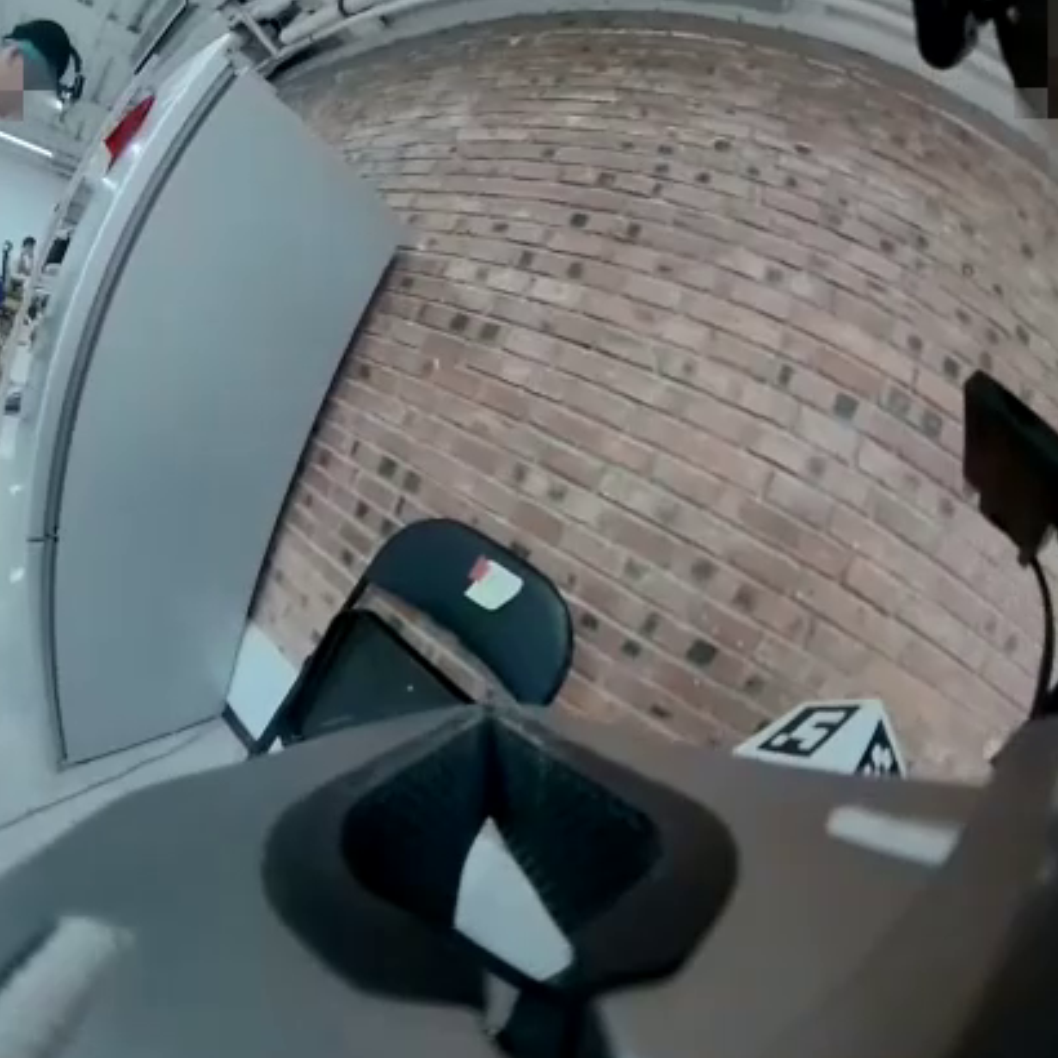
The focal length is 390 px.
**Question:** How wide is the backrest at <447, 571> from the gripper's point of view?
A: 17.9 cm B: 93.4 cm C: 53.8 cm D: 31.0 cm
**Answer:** A: 17.9 cm

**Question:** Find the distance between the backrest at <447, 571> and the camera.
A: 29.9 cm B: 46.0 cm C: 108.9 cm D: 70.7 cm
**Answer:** D: 70.7 cm

